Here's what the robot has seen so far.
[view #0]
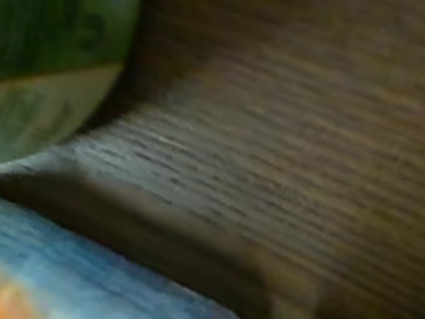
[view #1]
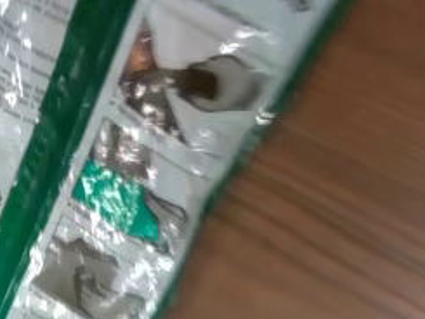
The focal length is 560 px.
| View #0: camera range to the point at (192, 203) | 100 millimeters |
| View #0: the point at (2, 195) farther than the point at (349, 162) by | 32 millimeters |
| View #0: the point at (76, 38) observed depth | 80 millimeters |
